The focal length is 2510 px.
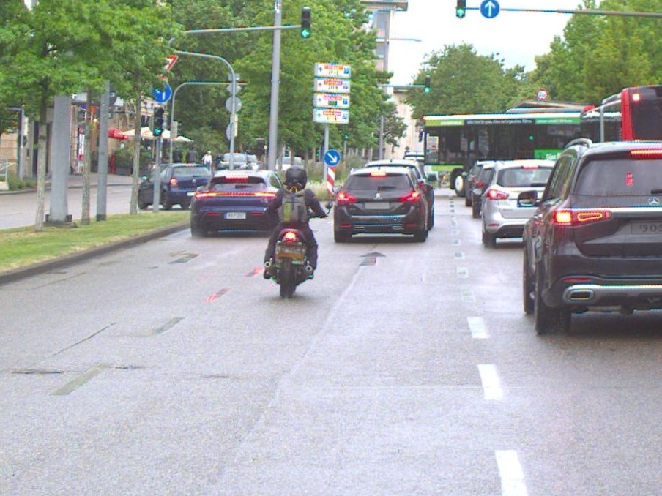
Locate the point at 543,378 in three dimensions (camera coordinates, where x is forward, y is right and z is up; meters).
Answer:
(18.72, 1.58, -0.97)

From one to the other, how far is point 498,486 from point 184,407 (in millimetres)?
4837

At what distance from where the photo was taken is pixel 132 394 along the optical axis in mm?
17700

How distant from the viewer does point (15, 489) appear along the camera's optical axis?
12.6 meters

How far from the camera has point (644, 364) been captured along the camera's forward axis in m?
20.4

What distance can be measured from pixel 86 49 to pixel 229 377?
106ft

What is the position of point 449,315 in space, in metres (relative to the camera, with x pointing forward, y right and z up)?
(26.61, 1.26, -0.71)

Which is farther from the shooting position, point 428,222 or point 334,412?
point 428,222

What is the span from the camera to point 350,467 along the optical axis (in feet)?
44.6

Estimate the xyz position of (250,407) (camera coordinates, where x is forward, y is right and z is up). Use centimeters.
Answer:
(1701, -54, -108)

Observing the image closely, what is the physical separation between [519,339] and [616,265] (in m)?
1.45

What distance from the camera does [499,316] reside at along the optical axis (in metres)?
26.5

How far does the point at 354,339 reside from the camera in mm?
23235

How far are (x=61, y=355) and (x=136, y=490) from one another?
874 cm

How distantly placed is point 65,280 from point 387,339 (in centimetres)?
1208

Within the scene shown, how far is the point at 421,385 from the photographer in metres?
18.7

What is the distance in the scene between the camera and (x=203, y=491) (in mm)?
12528

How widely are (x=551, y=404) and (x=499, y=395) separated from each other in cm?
63

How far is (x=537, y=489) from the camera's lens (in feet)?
41.6
